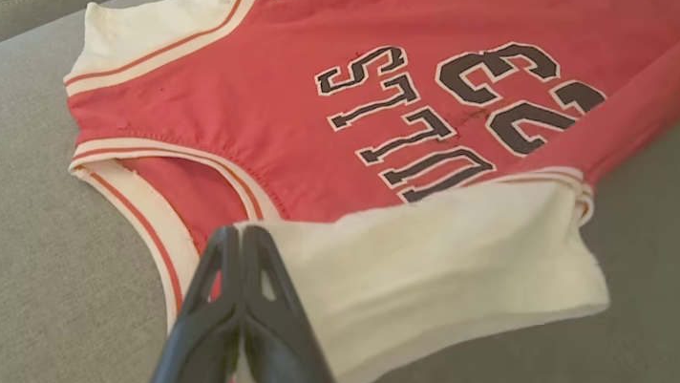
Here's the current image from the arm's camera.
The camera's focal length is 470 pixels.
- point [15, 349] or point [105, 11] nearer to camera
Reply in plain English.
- Point [15, 349], by the look of it.
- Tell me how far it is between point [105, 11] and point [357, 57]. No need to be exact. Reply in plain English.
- Looks like 22 cm.
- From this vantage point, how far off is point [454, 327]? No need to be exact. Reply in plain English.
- Approximately 13 cm.
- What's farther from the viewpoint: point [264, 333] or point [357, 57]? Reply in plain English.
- Point [357, 57] is deeper.
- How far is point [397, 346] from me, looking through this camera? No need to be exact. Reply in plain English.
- Looks like 12 cm.
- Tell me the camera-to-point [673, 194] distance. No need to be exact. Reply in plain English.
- Depth: 30 cm.
